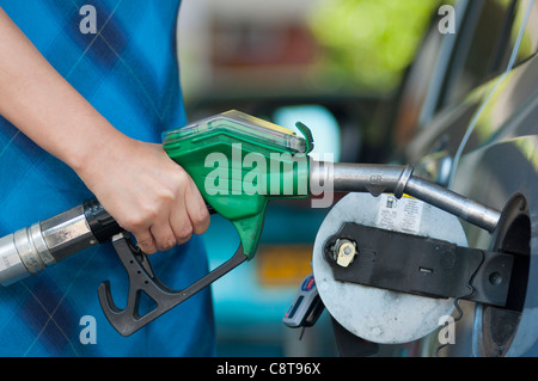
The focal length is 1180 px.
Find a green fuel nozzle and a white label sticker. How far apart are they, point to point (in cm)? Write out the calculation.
Green fuel nozzle: at (243, 166), depth: about 104.3 cm
White label sticker: at (399, 214), depth: about 109.5 cm
Gap across the image: about 15.0 cm
Depth gap = 109.5 - 104.3 = 5.2 cm
Straight-line distance = sqrt(gap across the image^2 + depth gap^2) = sqrt(15.0^2 + 5.2^2) = 15.9 cm
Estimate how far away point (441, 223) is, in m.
1.09
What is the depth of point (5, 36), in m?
1.01
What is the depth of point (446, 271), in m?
1.08
